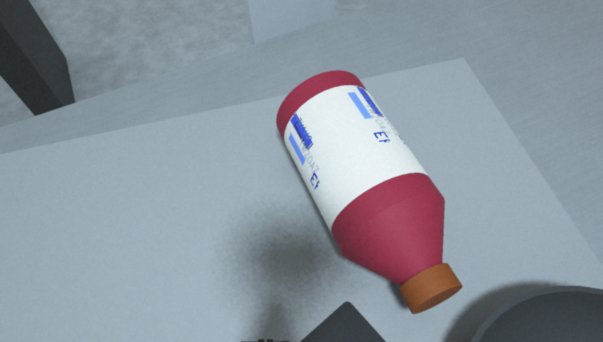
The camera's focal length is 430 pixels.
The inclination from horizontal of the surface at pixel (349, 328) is 0°.
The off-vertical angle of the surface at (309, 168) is 23°.
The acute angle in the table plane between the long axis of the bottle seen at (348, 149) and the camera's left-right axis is 67°.
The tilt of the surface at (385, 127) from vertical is 56°.
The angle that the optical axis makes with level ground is 57°.
